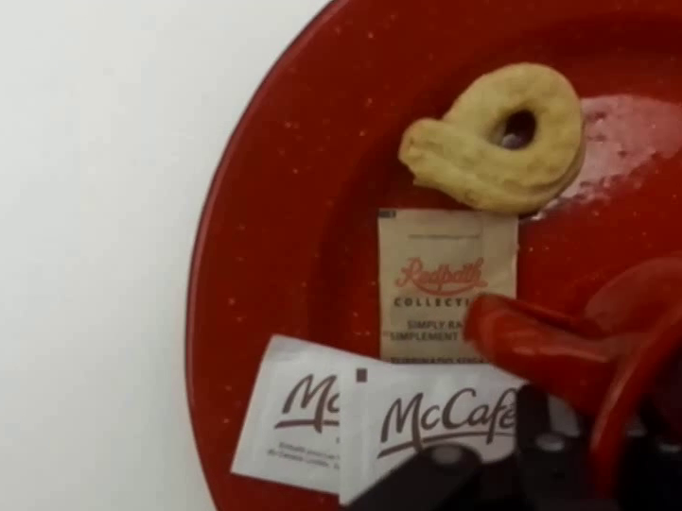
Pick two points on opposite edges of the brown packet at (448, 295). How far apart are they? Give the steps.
Physical span ~ 4.7 cm
Edge pixels: (448, 211), (448, 363)
Apparent span = 363 - 211 = 152 px
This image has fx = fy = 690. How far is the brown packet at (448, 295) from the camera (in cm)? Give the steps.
Depth = focal length * physical span / apparent span = 690 * 4.7 / 152 = 21.3 cm
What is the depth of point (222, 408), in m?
0.206
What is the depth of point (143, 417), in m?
0.222
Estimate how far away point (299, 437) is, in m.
0.209
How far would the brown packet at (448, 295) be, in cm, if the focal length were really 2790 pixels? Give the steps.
Depth = focal length * physical span / apparent span = 2790 * 4.7 / 152 = 86.3 cm
